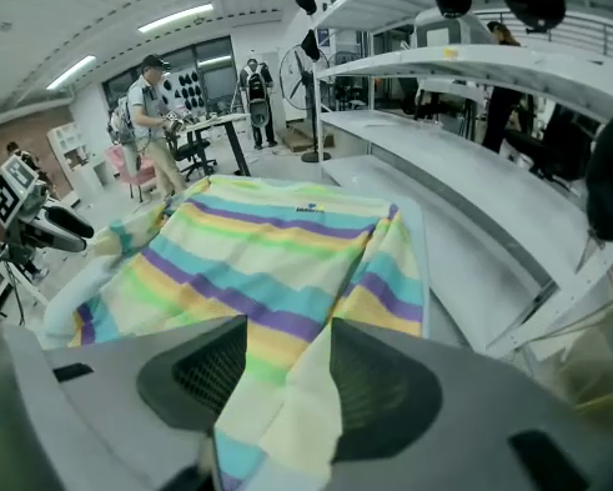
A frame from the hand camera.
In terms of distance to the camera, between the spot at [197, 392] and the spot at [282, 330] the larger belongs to the spot at [282, 330].
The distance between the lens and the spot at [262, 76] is 91.0 inches.
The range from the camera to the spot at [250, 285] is 9.6 inches.
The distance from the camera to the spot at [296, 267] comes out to 10.2 inches.
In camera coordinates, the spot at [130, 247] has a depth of 12.2 inches.
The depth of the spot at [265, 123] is 107.7 inches.
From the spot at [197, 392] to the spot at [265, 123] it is 136.5 inches.
